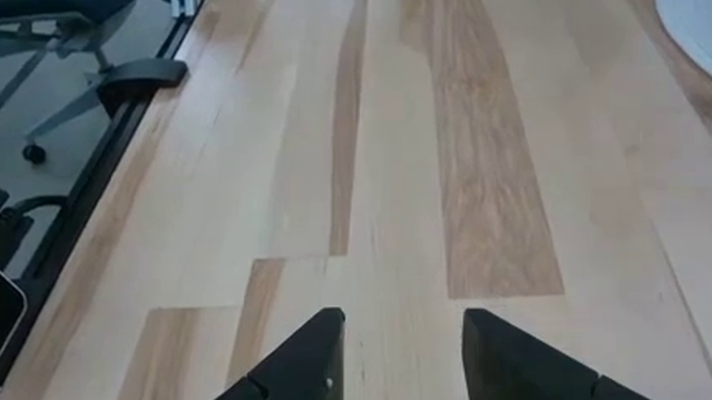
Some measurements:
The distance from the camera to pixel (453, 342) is two hundred three millimetres.
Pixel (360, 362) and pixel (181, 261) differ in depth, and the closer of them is pixel (360, 362).
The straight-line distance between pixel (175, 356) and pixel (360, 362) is seventy-seven millimetres.
